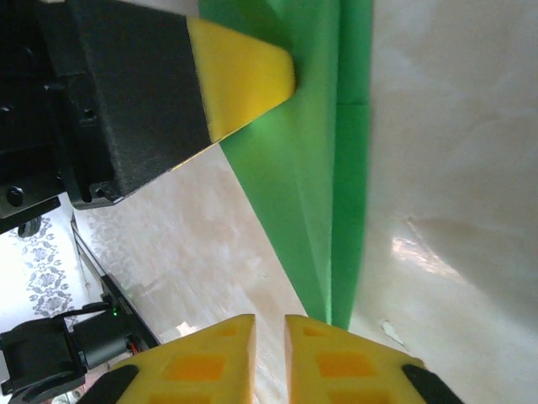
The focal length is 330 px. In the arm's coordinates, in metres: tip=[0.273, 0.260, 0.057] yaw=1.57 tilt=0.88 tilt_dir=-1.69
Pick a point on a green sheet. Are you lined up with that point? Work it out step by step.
Green sheet: pixel (298, 160)
Where the gripper would land if it went straight down: (369, 272)
Offset right in the image ≈ -0.036 m
Offset up in the image ≈ 0.036 m
Image right, in the arm's axes = (cos(yaw), sin(yaw)) = (cos(1.57), sin(1.57)) = (0.001, 1.000)
Image up, in the arm's axes = (-sin(yaw), cos(yaw)) = (-1.000, 0.001)
Move = offset right × image right + offset up × image up = -0.036 × (0.001, 1.000) + 0.036 × (-1.000, 0.001) = (-0.036, -0.036) m
Goal = tip + move = (0.273, 0.260) + (-0.036, -0.036) = (0.237, 0.224) m
Length of the move = √((-0.036)² + (-0.036)²) = 0.051 m
Lined up (within 0.02 m)? 0.051 ≥ 0.02, so no
